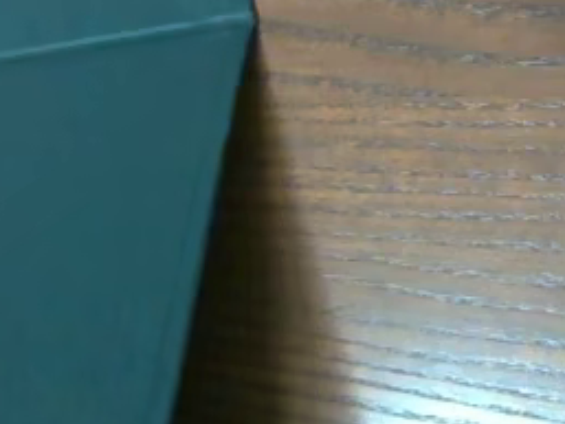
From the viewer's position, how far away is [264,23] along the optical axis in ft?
0.688

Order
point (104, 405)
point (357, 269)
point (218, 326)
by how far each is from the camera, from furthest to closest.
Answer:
point (218, 326) → point (357, 269) → point (104, 405)

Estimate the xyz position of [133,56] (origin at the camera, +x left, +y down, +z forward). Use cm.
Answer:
(4.4, -4.6, 22.5)

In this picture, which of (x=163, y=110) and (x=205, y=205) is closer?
(x=205, y=205)

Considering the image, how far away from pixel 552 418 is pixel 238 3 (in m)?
0.144

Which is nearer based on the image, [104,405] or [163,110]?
[104,405]

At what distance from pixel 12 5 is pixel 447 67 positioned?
151mm

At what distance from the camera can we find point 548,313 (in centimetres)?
17.3

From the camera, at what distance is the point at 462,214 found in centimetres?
18.3

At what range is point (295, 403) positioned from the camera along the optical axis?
0.209 metres

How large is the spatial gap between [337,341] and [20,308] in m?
0.086

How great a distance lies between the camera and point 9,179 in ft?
0.744

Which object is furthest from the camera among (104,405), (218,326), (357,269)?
(218,326)

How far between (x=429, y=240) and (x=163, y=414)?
8.0 centimetres

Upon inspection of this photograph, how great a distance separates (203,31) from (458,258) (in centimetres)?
9.9

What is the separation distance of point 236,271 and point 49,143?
0.221 feet

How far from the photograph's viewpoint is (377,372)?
197mm

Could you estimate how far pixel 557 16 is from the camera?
17.1cm

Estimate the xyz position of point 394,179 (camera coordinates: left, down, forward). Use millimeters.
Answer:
(-31, -9, 192)

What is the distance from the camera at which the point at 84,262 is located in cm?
19.8

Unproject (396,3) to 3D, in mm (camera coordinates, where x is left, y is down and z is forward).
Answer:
(-31, -55, 190)

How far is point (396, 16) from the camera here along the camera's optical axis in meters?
0.191

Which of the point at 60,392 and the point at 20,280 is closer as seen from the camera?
the point at 60,392
